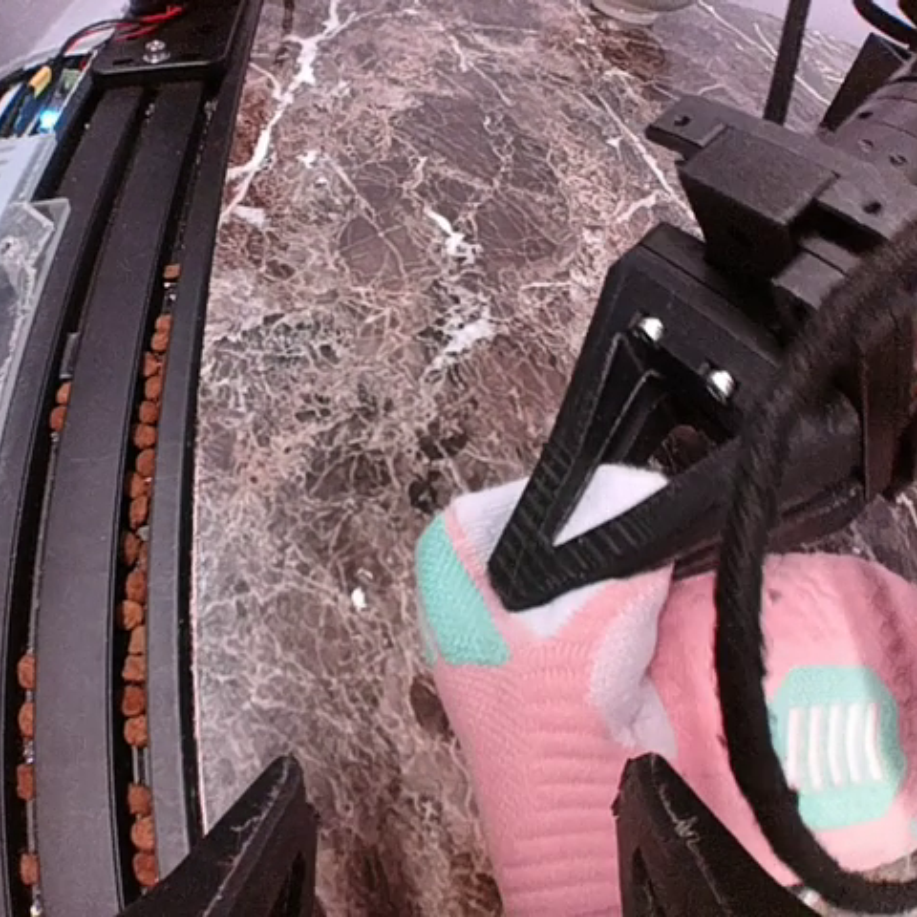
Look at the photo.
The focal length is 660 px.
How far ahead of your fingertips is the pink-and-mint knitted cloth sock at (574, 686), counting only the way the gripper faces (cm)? 2.3 centimeters
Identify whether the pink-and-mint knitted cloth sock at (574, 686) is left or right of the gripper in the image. right
